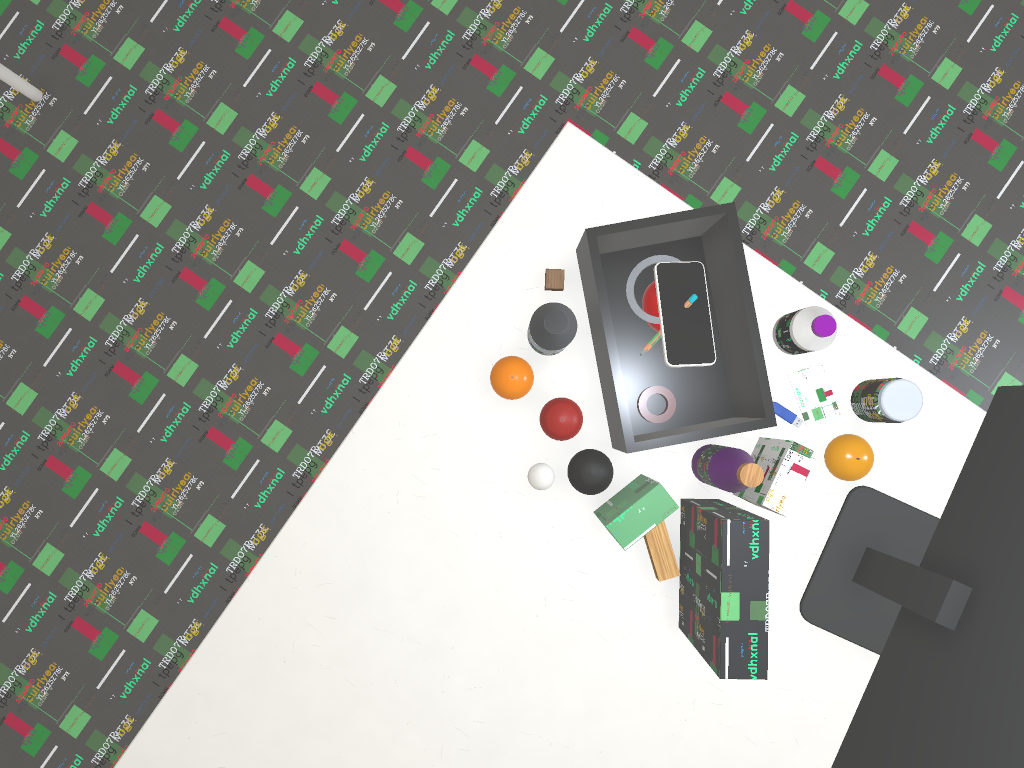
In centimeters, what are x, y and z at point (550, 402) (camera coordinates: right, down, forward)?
(5.6, 2.7, 136.9)

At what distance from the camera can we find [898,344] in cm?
214.3

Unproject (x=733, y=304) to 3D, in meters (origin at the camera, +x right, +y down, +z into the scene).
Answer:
(0.304, -0.109, 1.301)

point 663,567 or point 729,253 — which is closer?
point 729,253

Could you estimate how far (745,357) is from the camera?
1.289 metres

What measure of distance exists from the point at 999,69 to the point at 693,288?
1363 millimetres

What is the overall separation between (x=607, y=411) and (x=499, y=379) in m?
0.166

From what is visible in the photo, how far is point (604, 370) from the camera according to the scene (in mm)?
1326

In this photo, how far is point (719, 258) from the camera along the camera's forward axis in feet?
4.369

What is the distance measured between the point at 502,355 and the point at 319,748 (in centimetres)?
63.8

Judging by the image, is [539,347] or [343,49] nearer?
[539,347]

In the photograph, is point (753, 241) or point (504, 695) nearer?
point (504, 695)

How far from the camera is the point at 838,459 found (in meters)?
1.356

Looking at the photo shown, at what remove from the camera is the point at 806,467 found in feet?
4.094

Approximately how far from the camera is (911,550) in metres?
1.399

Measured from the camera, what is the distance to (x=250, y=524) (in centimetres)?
212.1

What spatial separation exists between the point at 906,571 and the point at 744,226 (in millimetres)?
1082
